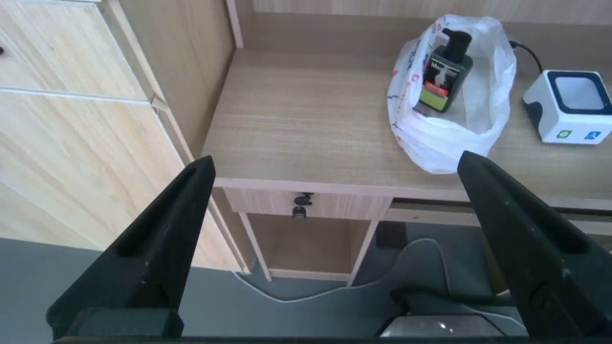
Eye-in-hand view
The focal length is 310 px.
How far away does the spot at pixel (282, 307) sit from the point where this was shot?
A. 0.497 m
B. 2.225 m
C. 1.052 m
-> C
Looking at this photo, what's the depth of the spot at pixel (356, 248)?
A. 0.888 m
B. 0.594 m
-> A
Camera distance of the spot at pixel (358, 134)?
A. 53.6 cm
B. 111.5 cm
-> A
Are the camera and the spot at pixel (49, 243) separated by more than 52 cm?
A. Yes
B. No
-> A
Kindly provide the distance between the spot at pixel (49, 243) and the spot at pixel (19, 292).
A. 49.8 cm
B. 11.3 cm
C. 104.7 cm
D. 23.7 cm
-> D
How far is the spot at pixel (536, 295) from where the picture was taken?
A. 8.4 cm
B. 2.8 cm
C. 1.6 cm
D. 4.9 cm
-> A
